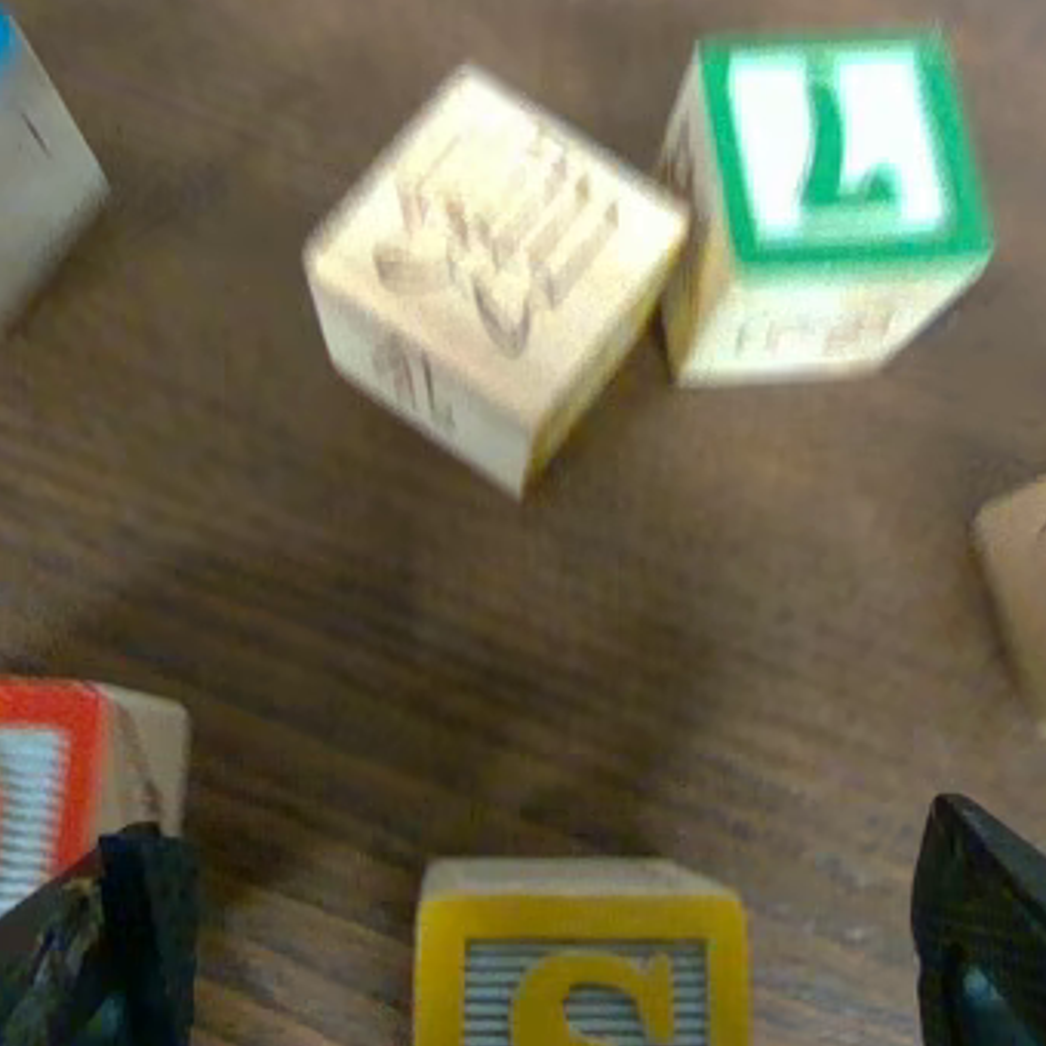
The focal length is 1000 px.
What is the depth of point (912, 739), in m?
0.13
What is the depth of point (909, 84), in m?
0.12
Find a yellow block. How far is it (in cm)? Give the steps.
Position in the image: (576, 949)
Opposite edges: (416, 966), (746, 966)
Size in pixels = 746 - 416 = 330 px
Real size ~ 3.1 cm
Distance from the camera = focal length * real size / size in pixels = 1000 * 3.1 / 330 = 9.4 cm
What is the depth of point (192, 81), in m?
0.15
